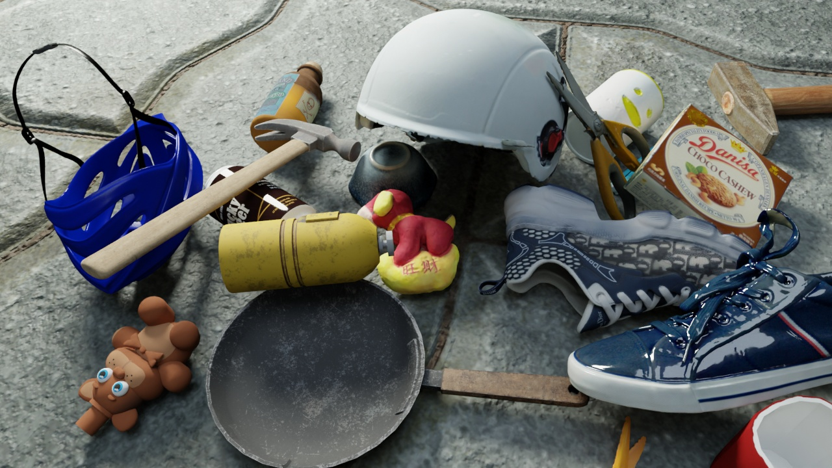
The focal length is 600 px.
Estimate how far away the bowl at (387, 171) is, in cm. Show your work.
Edges: (349, 182), (437, 182)
Real size ≈ 10.7 cm
Size in pixels = 437 - 349 = 88 px
Distance from the camera = focal length · real size / size in pixels = 600 · 10.7 / 88 = 73.0 cm
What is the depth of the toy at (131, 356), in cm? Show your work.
Edges: (180, 320), (89, 434)
Real size ≈ 13.7 cm
Size in pixels = √((180 - 89)² + (434 - 320)²) = 146 px
Distance from the camera = focal length · real size / size in pixels = 600 · 13.7 / 146 = 56.3 cm
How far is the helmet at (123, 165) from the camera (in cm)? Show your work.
Edges: (42, 46), (161, 266)
Real size ≈ 26.3 cm
Size in pixels = √((161 - 42)² + (266 - 46)²) = 250 px
Distance from the camera = focal length · real size / size in pixels = 600 · 26.3 / 250 = 63.1 cm
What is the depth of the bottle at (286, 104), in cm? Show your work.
Edges: (321, 67), (259, 146)
Real size ≈ 13.8 cm
Size in pixels = √((321 - 259)² + (146 - 67)²) = 100 px
Distance from the camera = focal length · real size / size in pixels = 600 · 13.8 / 100 = 82.8 cm
